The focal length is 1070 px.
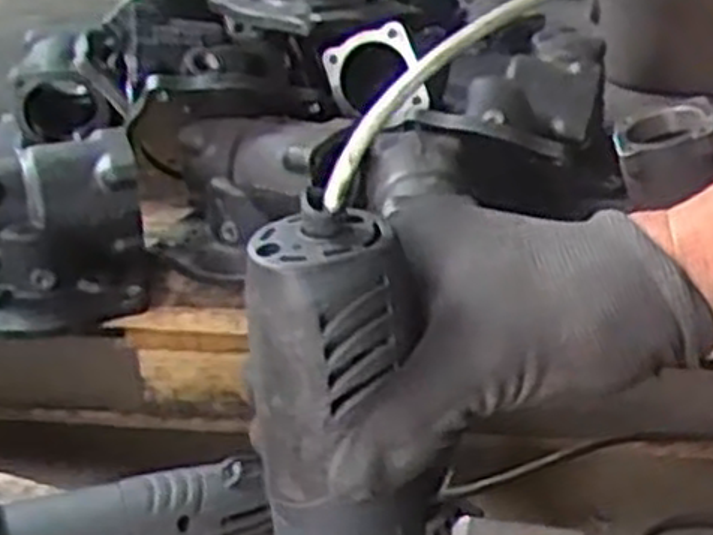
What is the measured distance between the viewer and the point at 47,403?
34.94 inches

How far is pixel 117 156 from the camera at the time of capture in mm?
780

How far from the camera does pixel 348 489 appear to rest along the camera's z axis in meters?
0.336

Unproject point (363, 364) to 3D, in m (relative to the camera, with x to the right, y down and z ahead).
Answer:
(0.002, 0.031, 0.341)

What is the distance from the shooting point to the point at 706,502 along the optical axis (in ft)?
2.772

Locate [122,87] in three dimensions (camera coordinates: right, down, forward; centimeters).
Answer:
(-18.9, -14.6, 89.3)

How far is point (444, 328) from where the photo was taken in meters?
0.345

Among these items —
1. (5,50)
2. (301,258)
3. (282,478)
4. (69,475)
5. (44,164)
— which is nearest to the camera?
(301,258)

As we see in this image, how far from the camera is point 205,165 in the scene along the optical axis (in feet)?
2.723

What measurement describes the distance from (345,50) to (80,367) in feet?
1.107

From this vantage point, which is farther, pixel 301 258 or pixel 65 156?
pixel 65 156

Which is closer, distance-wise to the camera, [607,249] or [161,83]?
[607,249]

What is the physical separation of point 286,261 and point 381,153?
0.480 m

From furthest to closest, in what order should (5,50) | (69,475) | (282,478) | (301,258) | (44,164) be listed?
(5,50)
(69,475)
(44,164)
(282,478)
(301,258)

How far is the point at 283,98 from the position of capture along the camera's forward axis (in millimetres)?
815

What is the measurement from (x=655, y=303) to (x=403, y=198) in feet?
1.422

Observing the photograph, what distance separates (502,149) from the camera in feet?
2.709

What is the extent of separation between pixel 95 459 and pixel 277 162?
282 mm

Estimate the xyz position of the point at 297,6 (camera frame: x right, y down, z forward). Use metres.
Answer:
(-0.047, -0.211, 0.880)

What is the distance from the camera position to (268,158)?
803 mm

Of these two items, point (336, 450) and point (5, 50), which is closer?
point (336, 450)

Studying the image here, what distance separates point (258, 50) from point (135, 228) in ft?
0.618

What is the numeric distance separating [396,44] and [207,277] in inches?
9.43
